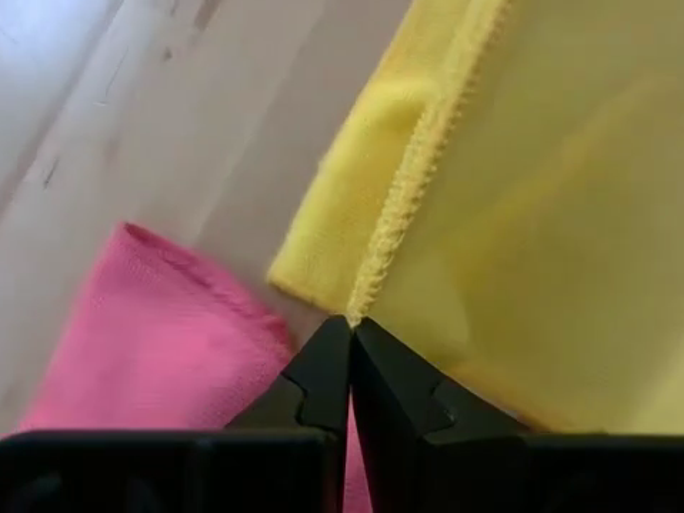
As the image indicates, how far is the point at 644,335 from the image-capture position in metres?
0.151

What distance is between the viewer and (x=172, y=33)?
19.2cm

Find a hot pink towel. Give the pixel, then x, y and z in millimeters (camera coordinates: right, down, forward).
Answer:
(163, 342), at (-66, 32, 166)

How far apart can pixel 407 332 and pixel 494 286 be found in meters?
0.033

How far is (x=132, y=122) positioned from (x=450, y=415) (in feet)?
0.593

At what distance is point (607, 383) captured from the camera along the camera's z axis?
0.150 metres

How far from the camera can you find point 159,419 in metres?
0.158

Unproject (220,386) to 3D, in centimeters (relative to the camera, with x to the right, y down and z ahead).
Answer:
(-4.2, 4.5, 15.6)

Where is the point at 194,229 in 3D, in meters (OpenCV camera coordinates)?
(-0.059, -0.011, 0.181)

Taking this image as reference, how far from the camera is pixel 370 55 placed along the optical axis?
18.2 centimetres

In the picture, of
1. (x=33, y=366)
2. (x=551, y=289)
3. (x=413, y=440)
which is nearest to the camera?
(x=413, y=440)

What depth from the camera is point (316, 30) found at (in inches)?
7.31

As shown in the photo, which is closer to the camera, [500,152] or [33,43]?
[500,152]

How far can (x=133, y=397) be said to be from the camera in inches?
6.40

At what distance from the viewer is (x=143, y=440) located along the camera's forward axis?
0.034 m

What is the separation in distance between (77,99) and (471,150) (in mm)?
165

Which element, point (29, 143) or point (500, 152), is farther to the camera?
point (29, 143)

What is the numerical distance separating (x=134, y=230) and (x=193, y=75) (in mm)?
69
